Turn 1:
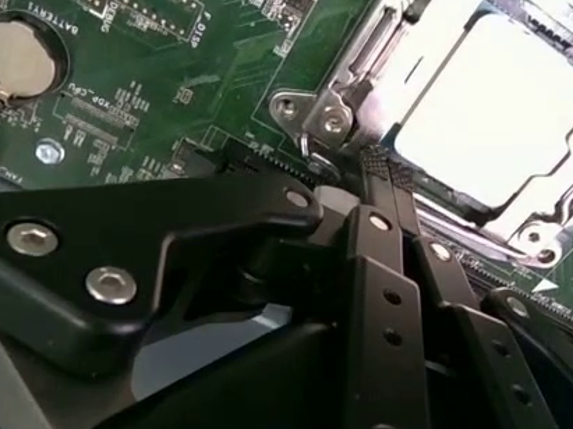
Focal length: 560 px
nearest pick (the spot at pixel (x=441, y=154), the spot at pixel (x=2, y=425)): the spot at pixel (x=2, y=425)
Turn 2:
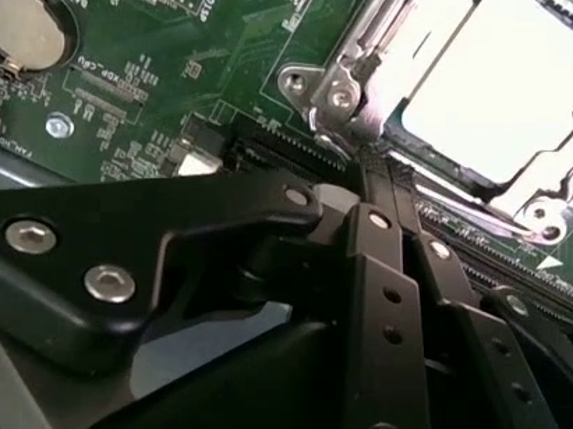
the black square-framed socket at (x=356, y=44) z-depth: 14.1 cm
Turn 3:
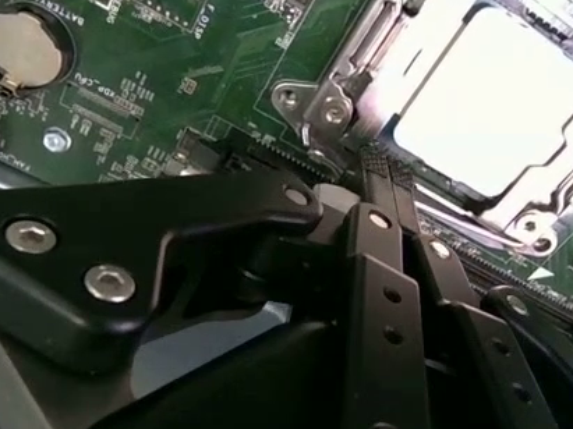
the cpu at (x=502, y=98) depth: 14.2 cm
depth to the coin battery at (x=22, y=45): 14.8 cm
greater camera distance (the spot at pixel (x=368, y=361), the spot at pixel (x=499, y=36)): the spot at pixel (x=499, y=36)
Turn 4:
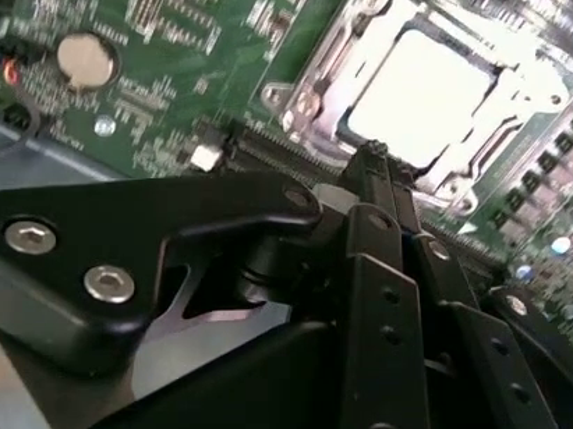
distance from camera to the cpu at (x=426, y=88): 20.1 cm
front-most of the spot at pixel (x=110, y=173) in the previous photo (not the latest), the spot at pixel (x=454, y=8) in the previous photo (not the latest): the spot at pixel (x=454, y=8) in the previous photo (not the latest)
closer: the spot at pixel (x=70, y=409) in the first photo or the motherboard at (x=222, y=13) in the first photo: the spot at pixel (x=70, y=409) in the first photo
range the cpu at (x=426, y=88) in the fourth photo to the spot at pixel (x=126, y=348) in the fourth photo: 16.0 cm
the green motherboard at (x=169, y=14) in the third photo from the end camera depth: 14.7 cm
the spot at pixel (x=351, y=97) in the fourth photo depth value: 20.6 cm
